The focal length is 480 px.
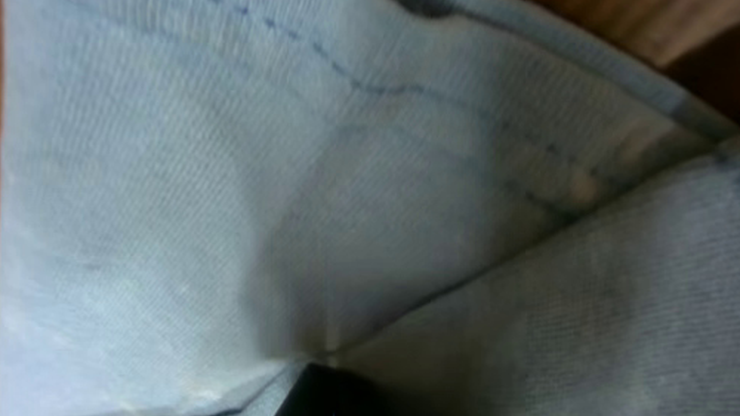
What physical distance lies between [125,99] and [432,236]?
54 mm

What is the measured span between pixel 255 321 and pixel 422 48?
0.199 feet

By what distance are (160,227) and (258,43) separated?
0.04 metres

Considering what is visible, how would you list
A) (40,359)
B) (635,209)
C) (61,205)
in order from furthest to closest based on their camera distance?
(40,359), (61,205), (635,209)

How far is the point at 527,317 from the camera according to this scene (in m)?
0.08

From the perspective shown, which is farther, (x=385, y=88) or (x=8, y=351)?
(x=8, y=351)

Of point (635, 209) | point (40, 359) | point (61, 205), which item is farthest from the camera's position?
point (40, 359)

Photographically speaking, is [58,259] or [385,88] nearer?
[385,88]

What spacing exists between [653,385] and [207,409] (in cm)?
9.3

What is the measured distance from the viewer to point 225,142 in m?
0.08

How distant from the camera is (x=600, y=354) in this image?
7.6cm

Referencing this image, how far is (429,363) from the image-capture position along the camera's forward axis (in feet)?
0.28

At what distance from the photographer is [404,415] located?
3.65 inches

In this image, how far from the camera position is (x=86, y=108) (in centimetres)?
7.7

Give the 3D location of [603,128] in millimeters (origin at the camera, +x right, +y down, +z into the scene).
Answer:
(29, -10, 63)

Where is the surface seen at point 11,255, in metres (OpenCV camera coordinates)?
(-0.081, 0.011, 0.101)

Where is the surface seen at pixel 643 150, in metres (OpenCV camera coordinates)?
(0.035, -0.007, 0.064)

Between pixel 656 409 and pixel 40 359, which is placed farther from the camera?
pixel 40 359

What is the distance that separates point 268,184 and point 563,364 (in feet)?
0.18

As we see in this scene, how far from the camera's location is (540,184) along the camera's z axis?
7.0cm

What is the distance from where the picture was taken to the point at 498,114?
6.6 centimetres

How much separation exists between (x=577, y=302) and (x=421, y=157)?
0.03 metres

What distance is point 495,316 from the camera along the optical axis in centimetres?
8.0
